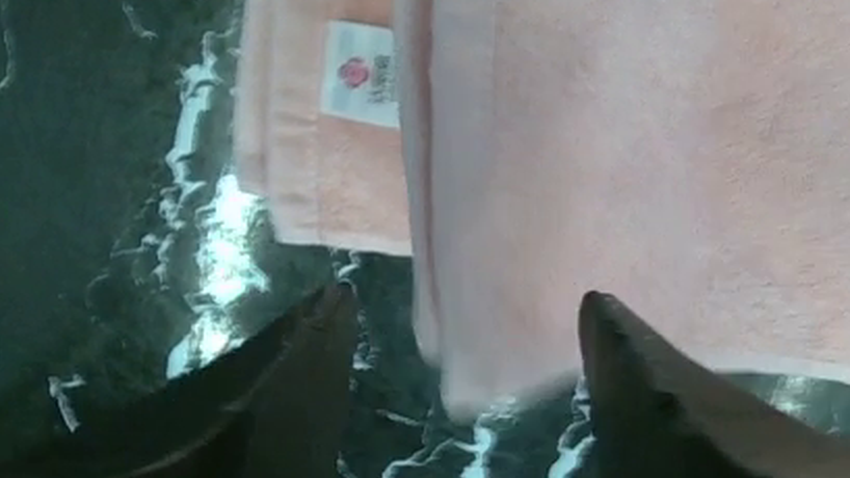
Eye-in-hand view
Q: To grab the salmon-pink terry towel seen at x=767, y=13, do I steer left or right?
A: right
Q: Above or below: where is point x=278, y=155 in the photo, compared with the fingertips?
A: above
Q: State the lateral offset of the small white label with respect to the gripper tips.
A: left 34 mm
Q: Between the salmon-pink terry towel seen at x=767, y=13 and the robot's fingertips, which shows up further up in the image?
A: the salmon-pink terry towel seen at x=767, y=13
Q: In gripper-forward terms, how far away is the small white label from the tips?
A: 113 mm
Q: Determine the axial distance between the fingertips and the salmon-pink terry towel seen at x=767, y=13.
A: 115 mm
